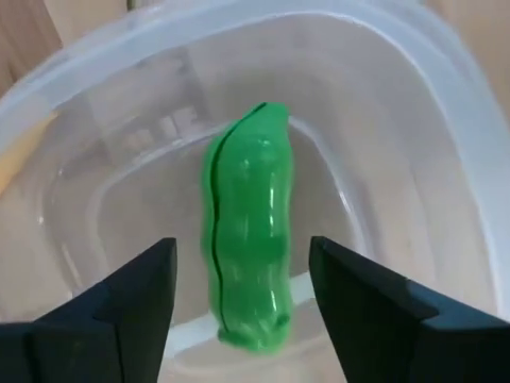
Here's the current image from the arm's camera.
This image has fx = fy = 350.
Query: If this image had been mistakenly mirrored left-to-right, on which side of the green pod would the tupperware appear, left or right?
Result: left
Query: If this image were projected onto a thin translucent screen, which side of the tupperware would the green pod seem to be on, left or right, to someone standing beside the projector?
Result: left
